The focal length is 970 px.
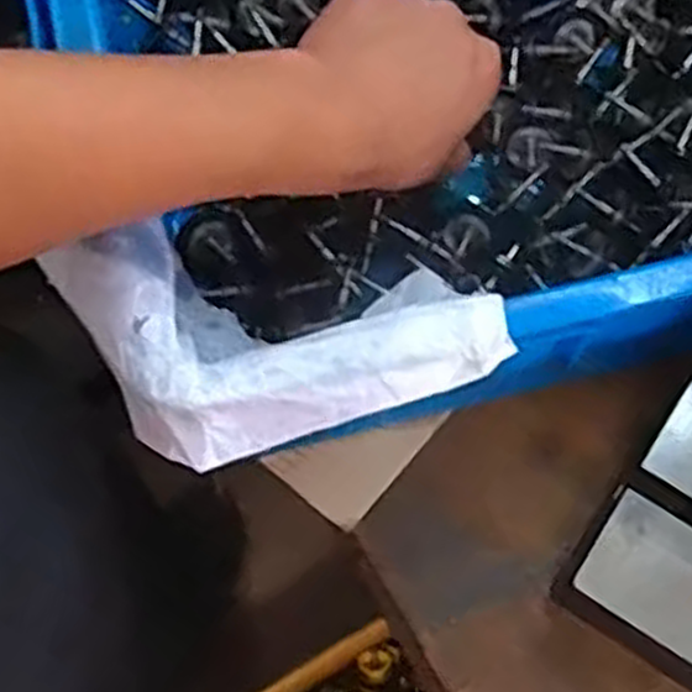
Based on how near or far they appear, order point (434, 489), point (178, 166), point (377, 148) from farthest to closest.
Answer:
1. point (434, 489)
2. point (377, 148)
3. point (178, 166)

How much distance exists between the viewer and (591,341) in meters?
0.449

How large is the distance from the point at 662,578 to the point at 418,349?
6.02 inches

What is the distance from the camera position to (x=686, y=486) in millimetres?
421

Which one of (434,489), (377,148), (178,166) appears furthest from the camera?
(434,489)

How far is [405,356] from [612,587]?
0.468ft

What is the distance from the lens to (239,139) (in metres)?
0.343

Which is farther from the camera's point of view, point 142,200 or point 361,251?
point 361,251

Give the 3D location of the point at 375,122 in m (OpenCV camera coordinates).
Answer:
(0.012, -0.085, 0.376)

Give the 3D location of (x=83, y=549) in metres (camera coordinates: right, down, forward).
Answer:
(-0.136, 0.107, 0.509)

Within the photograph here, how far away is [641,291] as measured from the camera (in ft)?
1.213

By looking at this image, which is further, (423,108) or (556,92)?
(556,92)

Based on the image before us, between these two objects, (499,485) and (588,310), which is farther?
(499,485)

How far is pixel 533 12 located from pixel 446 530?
0.921ft

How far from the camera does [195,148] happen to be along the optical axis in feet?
1.107

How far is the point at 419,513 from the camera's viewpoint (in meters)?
0.472

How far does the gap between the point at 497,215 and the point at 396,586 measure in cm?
19.2

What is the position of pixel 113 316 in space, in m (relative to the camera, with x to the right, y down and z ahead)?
(-0.086, -0.010, 0.368)

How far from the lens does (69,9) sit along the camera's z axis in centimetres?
41.9

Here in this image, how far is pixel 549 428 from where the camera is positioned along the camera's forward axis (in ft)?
1.604

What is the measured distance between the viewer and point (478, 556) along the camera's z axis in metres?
0.463

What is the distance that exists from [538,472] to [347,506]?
0.322 ft

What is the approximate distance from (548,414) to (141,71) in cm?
26.7
